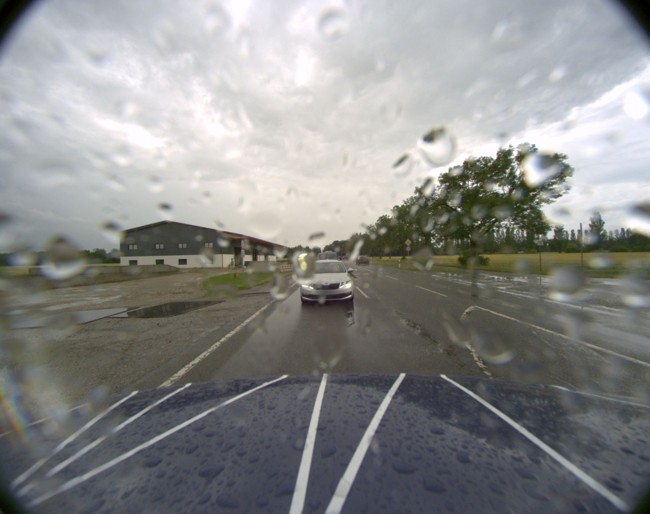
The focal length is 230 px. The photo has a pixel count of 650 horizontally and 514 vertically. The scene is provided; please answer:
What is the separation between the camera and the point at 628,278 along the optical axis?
1421 cm

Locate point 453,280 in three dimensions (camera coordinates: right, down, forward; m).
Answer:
(8.06, 1.34, 14.48)

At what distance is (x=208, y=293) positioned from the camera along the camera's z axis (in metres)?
14.0

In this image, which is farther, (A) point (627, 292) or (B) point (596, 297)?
(A) point (627, 292)

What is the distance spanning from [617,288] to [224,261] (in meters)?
54.3

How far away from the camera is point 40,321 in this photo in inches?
348

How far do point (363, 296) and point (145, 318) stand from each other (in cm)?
776

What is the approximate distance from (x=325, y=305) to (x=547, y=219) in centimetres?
2388

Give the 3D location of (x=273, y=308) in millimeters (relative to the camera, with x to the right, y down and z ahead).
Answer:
(-1790, 1627, 7688)

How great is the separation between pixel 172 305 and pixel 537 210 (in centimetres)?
3284

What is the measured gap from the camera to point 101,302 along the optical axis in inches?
500

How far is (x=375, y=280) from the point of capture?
14.7 metres

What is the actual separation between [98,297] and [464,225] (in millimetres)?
29889

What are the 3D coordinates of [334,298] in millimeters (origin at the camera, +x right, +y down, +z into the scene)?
(249, 1166, 6855)

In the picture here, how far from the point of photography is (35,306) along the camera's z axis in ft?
39.7

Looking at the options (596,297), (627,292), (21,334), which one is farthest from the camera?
(627,292)

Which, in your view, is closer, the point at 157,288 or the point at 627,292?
the point at 627,292

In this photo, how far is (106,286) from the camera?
68.5 ft

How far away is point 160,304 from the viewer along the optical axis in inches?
434

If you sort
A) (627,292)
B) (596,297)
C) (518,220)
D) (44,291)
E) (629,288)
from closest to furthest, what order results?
(596,297), (627,292), (629,288), (44,291), (518,220)

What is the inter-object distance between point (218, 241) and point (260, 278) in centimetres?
3034

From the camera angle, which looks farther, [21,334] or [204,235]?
[204,235]

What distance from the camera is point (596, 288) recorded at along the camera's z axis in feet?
35.2
